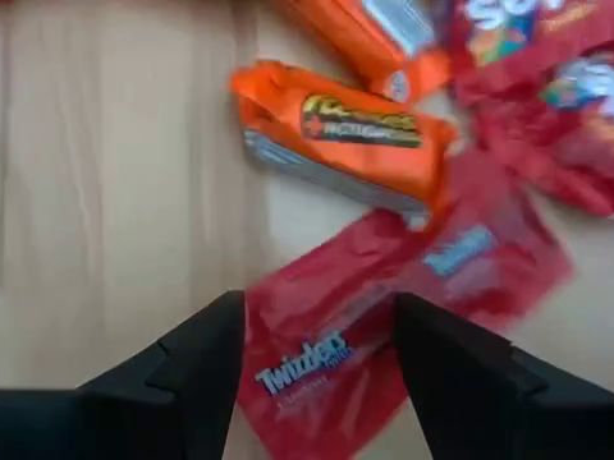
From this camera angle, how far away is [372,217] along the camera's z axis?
0.126 meters

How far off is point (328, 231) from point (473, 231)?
45mm

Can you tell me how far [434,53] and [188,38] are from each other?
0.079m

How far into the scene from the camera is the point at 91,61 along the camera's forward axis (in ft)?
0.401

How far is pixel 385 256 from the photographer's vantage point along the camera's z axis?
12.4 centimetres

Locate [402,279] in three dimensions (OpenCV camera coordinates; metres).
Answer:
(0.027, 0.014, 0.123)

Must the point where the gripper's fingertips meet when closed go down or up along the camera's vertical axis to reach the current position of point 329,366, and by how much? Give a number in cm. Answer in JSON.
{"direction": "down", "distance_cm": 1.8}

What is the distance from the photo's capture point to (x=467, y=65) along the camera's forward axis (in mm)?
134

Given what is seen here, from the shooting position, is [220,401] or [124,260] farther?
[124,260]

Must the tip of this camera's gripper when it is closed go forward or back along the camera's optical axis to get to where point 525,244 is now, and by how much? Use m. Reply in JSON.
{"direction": "forward", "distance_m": 0.028}

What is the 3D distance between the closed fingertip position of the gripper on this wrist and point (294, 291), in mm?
11

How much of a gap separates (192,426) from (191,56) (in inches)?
4.30

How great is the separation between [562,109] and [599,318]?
0.069 m

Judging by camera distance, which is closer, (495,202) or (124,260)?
(124,260)

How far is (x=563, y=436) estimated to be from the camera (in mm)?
53

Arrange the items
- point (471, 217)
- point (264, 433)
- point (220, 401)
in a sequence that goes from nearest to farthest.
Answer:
1. point (220, 401)
2. point (264, 433)
3. point (471, 217)

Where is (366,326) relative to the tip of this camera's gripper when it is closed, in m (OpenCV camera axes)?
(0.013, 0.008, 0.009)

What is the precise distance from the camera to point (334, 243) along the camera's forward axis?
4.83 inches

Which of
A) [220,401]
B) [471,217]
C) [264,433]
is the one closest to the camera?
[220,401]

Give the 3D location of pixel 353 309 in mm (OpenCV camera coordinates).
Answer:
(13, 23, 118)

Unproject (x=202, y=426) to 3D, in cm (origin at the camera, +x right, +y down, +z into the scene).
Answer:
(-1.7, 3.2, 6.7)

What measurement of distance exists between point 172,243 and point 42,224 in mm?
36

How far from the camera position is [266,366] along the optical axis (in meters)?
0.113

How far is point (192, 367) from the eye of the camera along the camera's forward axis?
0.208 ft

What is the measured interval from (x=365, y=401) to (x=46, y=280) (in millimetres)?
95

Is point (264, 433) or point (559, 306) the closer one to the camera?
point (264, 433)

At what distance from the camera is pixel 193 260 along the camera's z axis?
0.119m
